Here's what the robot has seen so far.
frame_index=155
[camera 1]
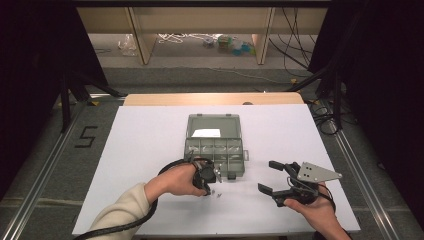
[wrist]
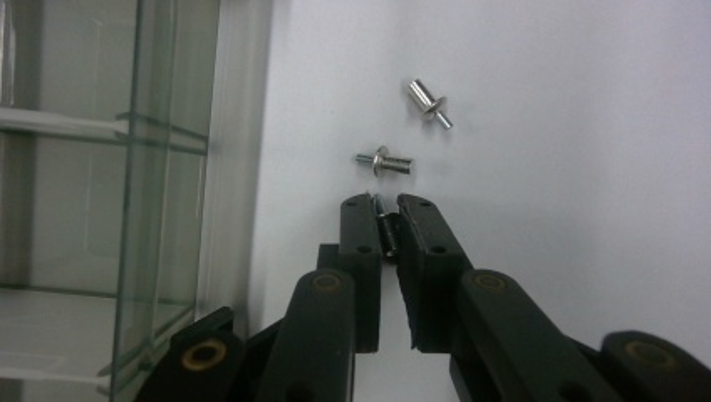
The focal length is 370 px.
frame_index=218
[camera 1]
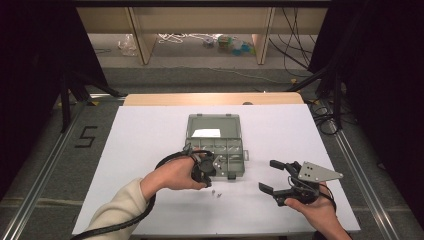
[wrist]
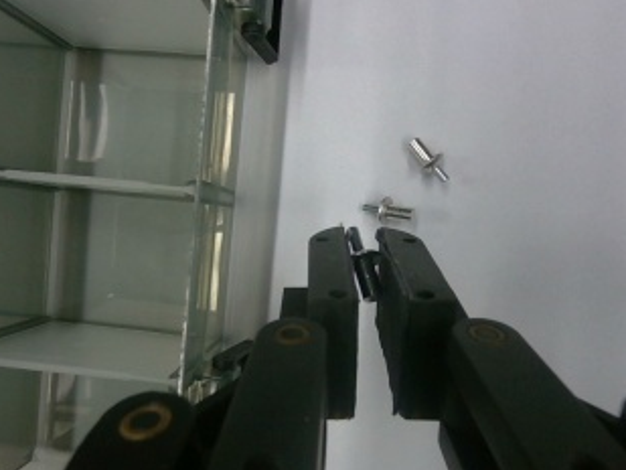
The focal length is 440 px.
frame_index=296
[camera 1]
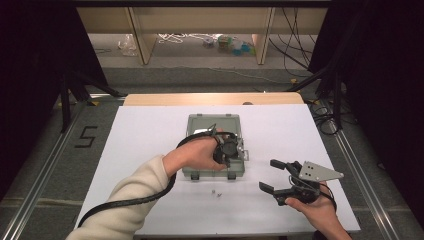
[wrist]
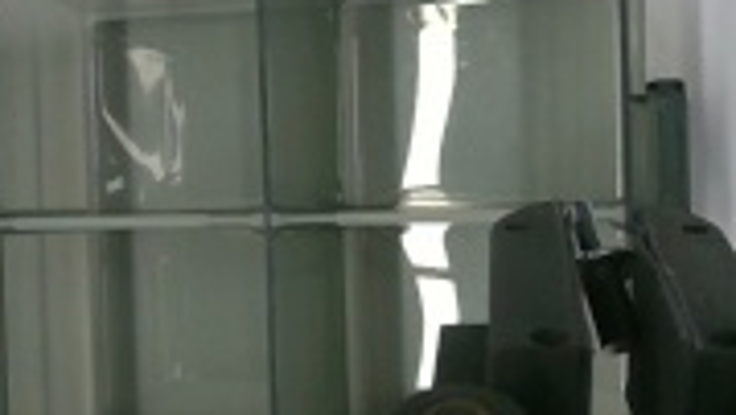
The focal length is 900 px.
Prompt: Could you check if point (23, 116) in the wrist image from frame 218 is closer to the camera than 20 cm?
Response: Yes.

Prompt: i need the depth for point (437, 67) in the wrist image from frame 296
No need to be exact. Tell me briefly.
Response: That's 19 cm.

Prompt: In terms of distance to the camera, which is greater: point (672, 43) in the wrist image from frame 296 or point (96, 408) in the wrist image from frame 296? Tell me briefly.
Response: Point (96, 408) in the wrist image from frame 296 is farther.

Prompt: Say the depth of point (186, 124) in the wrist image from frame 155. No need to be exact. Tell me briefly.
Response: Approximately 11 cm.

